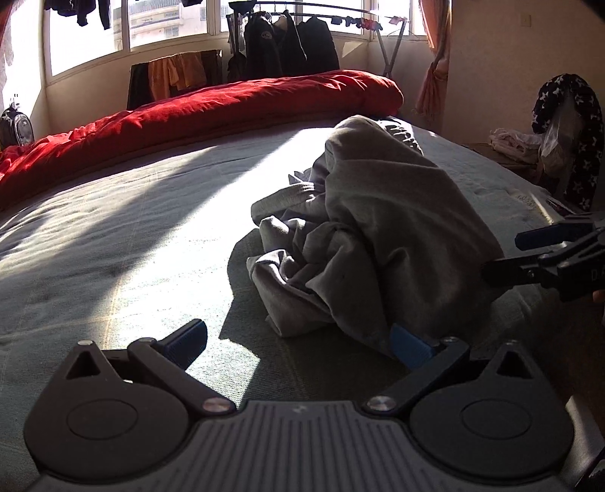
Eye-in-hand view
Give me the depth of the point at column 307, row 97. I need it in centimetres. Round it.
~83 cm
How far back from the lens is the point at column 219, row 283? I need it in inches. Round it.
~11 in
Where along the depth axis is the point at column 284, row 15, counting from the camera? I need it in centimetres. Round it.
~129 cm
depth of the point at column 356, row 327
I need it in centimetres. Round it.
~20 cm
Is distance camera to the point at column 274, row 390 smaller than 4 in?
No
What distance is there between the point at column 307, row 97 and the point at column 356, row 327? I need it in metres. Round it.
~0.85 m
